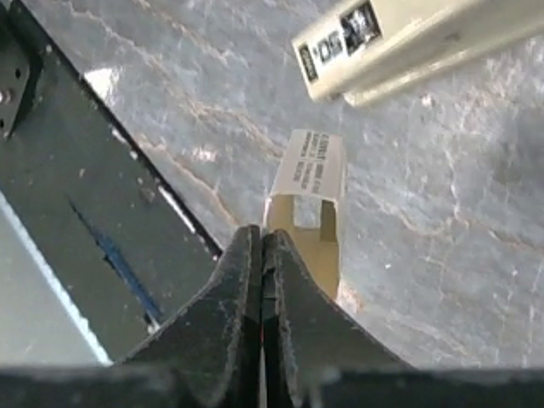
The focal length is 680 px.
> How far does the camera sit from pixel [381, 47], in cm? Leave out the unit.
20.3
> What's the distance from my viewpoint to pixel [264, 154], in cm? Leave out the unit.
29.9
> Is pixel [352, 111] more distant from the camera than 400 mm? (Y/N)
N
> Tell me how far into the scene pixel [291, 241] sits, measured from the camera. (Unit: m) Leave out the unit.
0.137
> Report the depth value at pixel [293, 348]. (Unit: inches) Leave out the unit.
3.3
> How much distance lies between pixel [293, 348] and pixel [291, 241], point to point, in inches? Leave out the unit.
2.1
